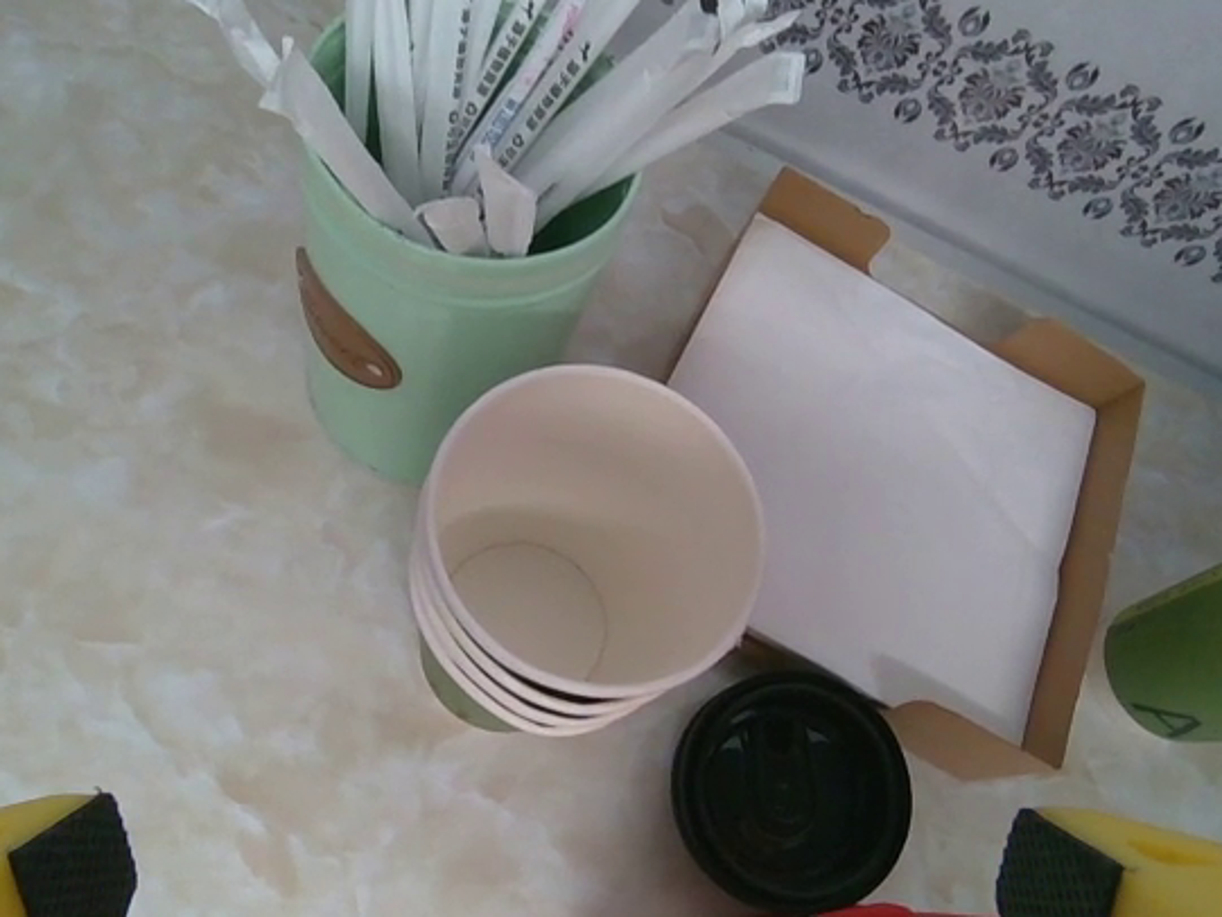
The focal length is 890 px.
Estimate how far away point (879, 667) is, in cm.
36.8
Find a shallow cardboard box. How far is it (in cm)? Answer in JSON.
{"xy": [1049, 351], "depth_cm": 43.6}
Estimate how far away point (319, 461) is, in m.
0.376
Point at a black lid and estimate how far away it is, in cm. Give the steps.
Pixel: (791, 775)
Endpoints: (674, 805), (910, 781)
Size in the image = √((910 − 674)² + (805 − 781)²) = 237 px
True size ≈ 9.4 cm
Depth = focal length × true size ÷ size in the image = 890 × 9.4 ÷ 237 = 35.3 cm
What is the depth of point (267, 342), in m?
0.389
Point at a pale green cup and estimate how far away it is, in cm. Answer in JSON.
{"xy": [455, 324], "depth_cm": 26.9}
